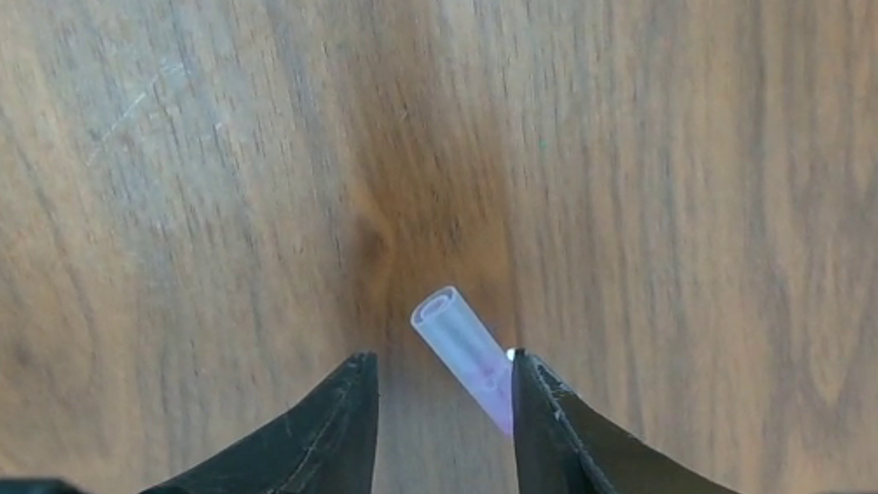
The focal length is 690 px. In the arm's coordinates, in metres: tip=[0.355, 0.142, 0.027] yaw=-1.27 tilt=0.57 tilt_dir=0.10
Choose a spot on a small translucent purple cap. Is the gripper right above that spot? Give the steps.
Small translucent purple cap: pixel (458, 336)
Spot straight below the gripper: (434, 340)
Gap right in the image ≈ 0.006 m
Gap up in the image ≈ 0.001 m
Image right, in the arm's axes = (cos(yaw), sin(yaw)) = (cos(-1.27), sin(-1.27)) = (0.296, -0.955)
Image up, in the arm's axes = (-sin(yaw), cos(yaw)) = (0.955, 0.296)
Move = gap right * image right + gap up * image up = 0.006 * (0.296, -0.955) + 0.001 * (0.955, 0.296) = (0.003, -0.005) m
Goal = tip + move = (0.355, 0.142) + (0.003, -0.005) = (0.358, 0.137) m
Length of the move = sqrt(0.003^2 + (-0.005)^2) = 0.006 m
Lined up (within 0.02 m)? 0.006 < 0.02, so yes
